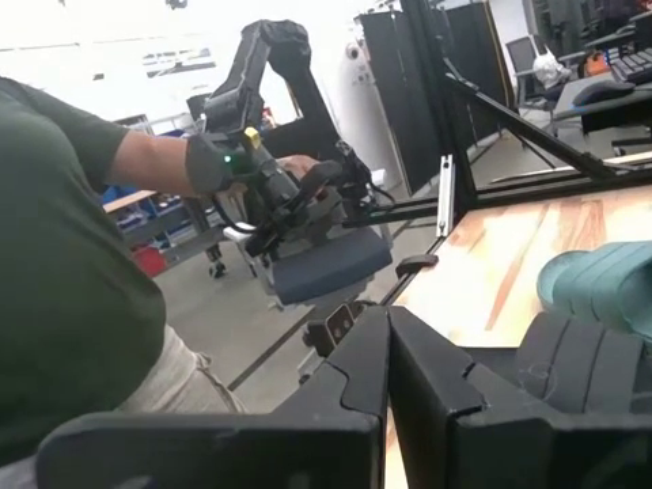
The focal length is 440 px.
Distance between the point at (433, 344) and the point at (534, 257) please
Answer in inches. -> Straight line: 19.8 in.
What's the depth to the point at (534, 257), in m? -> 0.527 m from the camera.
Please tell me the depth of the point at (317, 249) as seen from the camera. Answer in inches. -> It's about 82.7 in away.
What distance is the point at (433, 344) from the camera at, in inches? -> 3.2 in from the camera.
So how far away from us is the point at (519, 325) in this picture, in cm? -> Depth: 40.7 cm.
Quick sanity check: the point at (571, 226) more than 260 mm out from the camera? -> Yes
